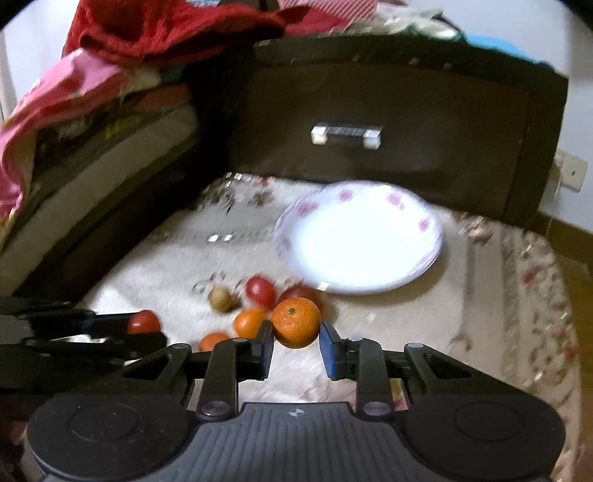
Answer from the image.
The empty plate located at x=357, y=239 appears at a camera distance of 31.3 cm.
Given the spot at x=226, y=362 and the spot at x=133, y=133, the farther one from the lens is the spot at x=133, y=133.
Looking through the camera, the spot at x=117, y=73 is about 26.6 cm away.
